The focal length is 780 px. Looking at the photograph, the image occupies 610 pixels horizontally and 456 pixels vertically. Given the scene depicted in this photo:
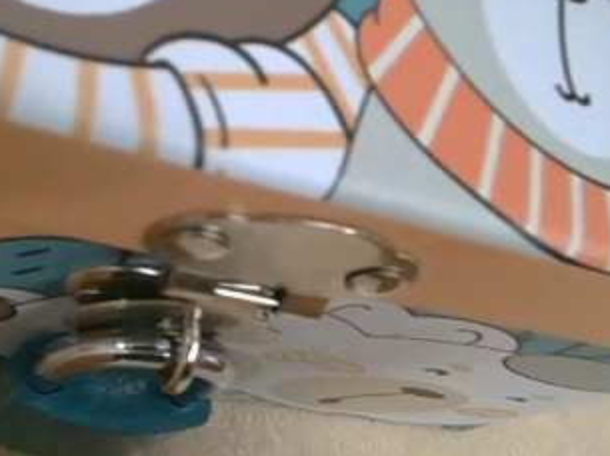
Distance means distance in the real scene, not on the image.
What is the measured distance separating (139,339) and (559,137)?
44 millimetres

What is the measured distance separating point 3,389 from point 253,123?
0.211ft

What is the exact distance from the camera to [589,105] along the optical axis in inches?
2.84

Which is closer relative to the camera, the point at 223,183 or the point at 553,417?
the point at 223,183

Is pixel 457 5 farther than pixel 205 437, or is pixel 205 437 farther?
pixel 205 437

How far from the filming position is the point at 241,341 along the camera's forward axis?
0.092 m

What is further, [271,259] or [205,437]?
[205,437]

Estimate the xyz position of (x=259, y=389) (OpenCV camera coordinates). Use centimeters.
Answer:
(-0.7, 2.4, 11.5)

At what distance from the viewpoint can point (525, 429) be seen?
15.6cm

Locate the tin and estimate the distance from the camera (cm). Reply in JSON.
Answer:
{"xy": [507, 15], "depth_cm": 7.1}

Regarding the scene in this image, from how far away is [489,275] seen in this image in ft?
0.215

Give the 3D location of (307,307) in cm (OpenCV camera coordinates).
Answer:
(0.0, 0.7, 7.5)

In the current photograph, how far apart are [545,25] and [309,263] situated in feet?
0.103

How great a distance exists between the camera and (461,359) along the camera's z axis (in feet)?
0.334

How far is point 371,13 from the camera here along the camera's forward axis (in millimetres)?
61

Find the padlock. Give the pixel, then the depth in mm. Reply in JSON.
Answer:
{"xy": [81, 411], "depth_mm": 88}

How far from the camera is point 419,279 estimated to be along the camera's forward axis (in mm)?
66

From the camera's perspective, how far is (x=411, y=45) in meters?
0.062
